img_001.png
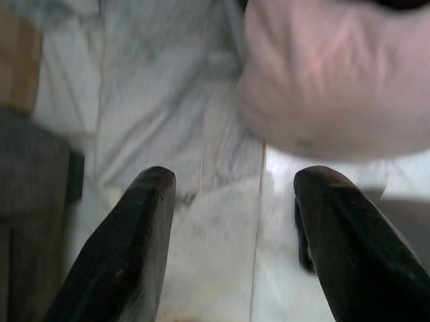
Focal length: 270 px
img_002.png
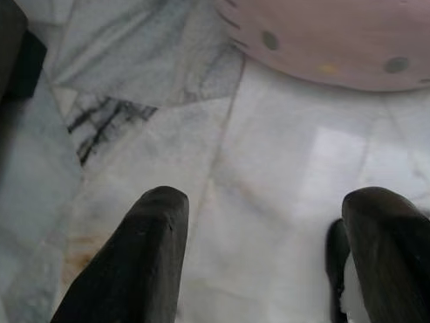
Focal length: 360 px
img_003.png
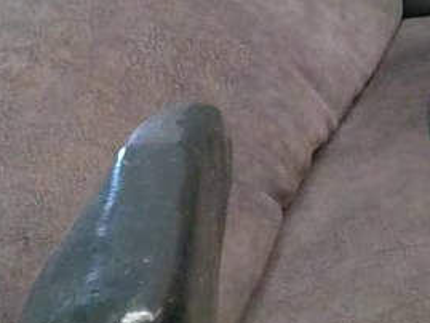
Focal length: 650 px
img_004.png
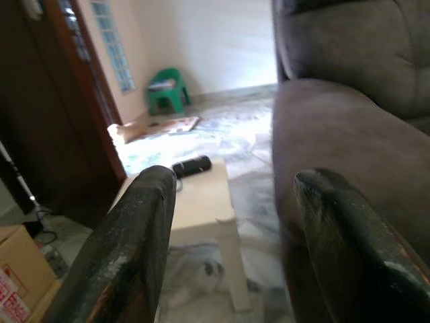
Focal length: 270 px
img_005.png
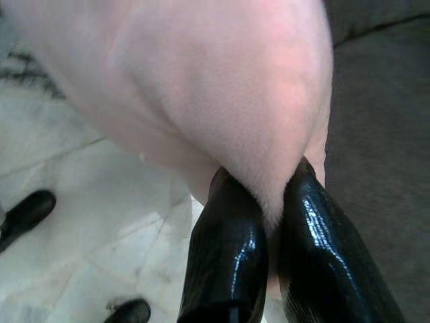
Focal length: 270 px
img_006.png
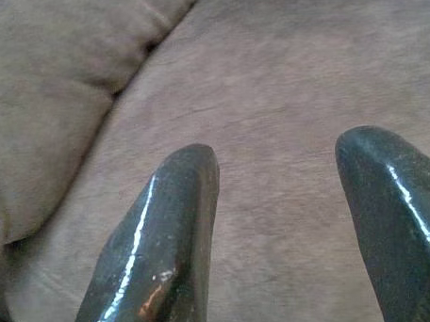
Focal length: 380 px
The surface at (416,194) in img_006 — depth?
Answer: 2.5 inches.
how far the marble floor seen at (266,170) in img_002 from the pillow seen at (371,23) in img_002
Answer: 11.8 inches.
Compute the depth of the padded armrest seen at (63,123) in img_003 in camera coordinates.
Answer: 10.1 inches.
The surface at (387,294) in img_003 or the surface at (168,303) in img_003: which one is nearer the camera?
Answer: The surface at (168,303) in img_003.
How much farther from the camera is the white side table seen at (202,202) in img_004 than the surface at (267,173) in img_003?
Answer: 13.8 inches.
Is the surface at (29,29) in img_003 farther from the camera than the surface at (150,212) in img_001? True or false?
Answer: True.
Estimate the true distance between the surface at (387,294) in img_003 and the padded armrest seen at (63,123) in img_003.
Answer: 6.5 inches.
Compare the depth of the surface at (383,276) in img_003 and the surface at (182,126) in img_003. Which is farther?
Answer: The surface at (383,276) in img_003.
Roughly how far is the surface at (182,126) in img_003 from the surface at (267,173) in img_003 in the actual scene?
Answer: 9.5 inches.
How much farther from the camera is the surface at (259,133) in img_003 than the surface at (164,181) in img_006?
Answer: 9.9 inches.
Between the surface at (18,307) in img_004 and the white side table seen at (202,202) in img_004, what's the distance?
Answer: 17.7 inches.
